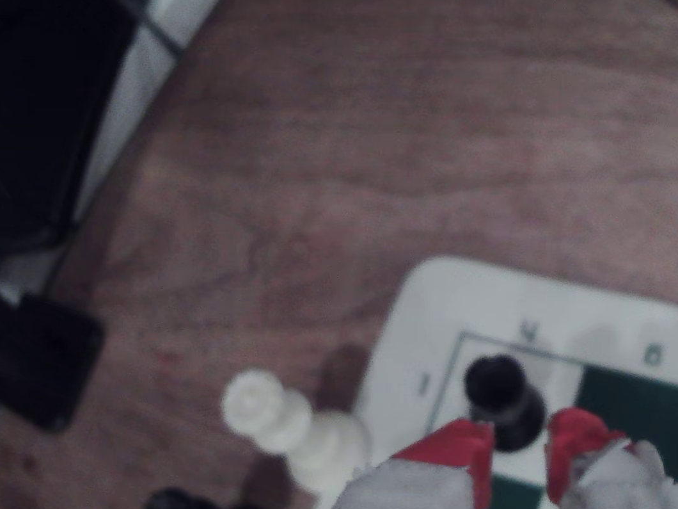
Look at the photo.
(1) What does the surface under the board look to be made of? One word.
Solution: wood
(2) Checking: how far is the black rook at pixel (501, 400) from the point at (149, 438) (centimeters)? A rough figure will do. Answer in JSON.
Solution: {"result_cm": 12}
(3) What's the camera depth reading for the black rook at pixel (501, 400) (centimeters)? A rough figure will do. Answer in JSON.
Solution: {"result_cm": 18}
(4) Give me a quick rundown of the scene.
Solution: A gripper with red-tipped fingers is positioned around a black chess piece at the corner of a chessboard. A white chess piece stands just off the board on a brown tabletop, with part of another dark object at the bottom edge. Some black objects and a cable are along the left side.
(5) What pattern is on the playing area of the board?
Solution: green and white squares
